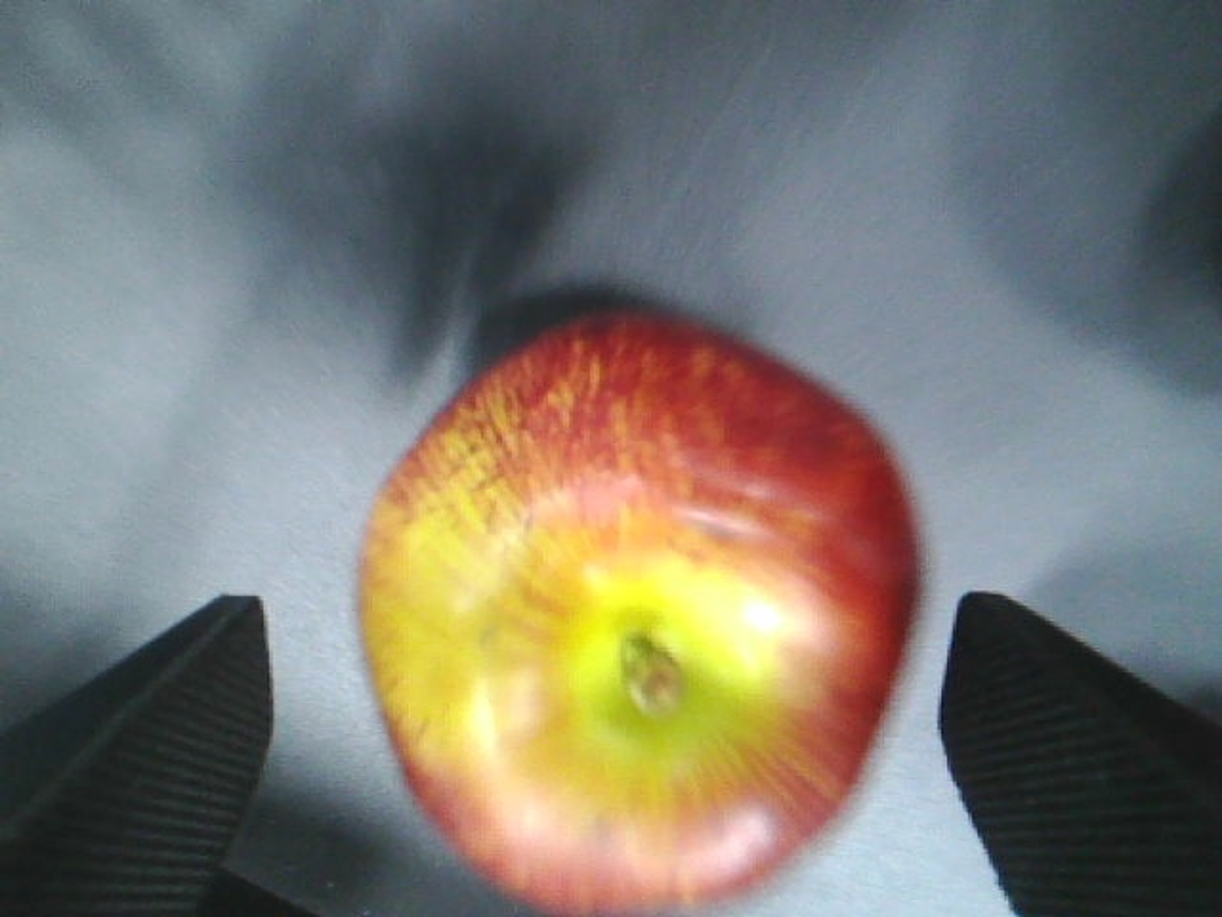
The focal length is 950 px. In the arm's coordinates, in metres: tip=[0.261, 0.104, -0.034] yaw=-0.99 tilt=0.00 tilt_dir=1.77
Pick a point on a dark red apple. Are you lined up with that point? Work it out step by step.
Dark red apple: pixel (640, 705)
Spot straight below the gripper: (612, 662)
Gap right in the picture ≈ 0.003 m
Gap up in the picture ≈ 0.003 m
Picture right, in the arm's axes = (cos(yaw), sin(yaw)) = (cos(-0.99), sin(-0.99)) = (0.549, -0.836)
Picture up, in the arm's axes = (-sin(yaw), cos(yaw)) = (0.836, 0.549)
Move = gap right × picture right + gap up × picture up = 0.003 × (0.549, -0.836) + 0.003 × (0.836, 0.549) = (0.004, -0.001) m
Target = tip + move = (0.261, 0.104) + (0.004, -0.001) = (0.265, 0.103) m
Distance to move = √(0.004² + (-0.001)²) = 0.004 m
Lined up (within 0.02 m)? 0.004 < 0.02, so yes
